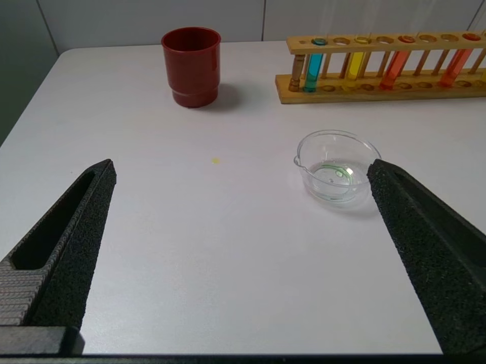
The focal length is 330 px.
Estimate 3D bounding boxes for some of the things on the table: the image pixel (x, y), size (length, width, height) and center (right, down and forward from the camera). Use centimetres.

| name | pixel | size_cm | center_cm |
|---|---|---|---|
| clear glass bowl | [333, 165] | [11.2, 8.2, 3.5] | [10.7, -2.6, 38.2] |

